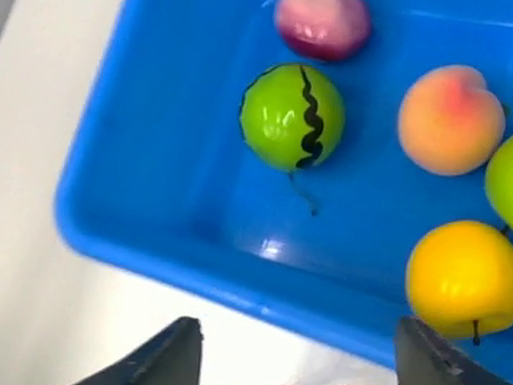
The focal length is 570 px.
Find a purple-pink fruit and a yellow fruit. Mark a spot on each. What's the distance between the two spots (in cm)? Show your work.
Purple-pink fruit: pixel (322, 16), depth ≈ 43.8 cm
Yellow fruit: pixel (467, 284), depth ≈ 35.0 cm
Difference across the image ≈ 22.0 cm
Depth difference = 43.8 − 35.0 = 8.8 cm
Straight-line distance = √(difference across the image² + depth difference²) = √(22.0² + 8.8²) = 23.7 cm
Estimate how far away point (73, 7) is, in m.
0.633
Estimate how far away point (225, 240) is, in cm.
50.6
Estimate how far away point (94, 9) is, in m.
0.621
